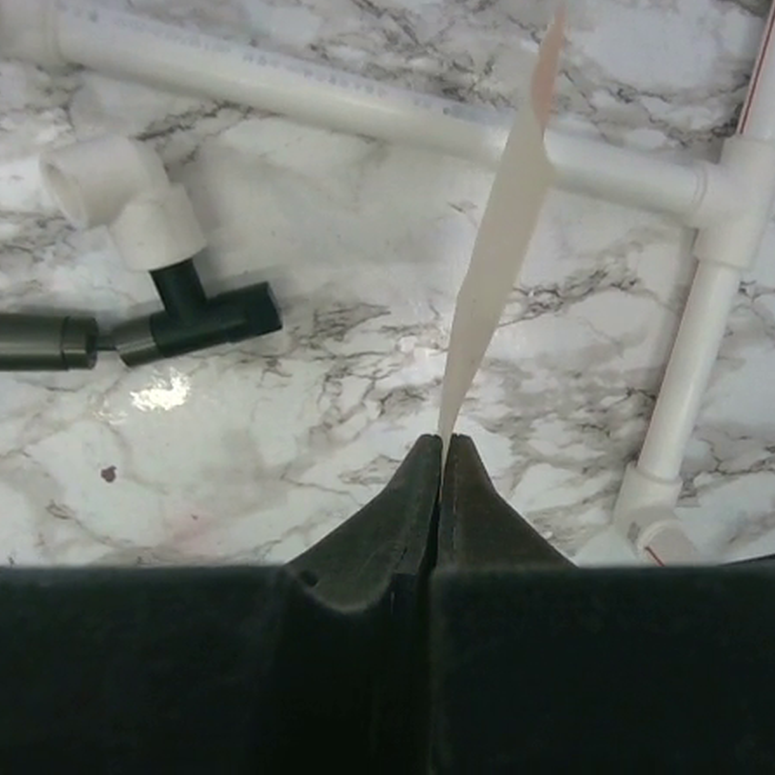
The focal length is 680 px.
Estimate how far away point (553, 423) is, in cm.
40.5
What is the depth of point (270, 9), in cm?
31.1
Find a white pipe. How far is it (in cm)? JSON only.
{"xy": [727, 245], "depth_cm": 36.1}
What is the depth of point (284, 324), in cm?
35.4
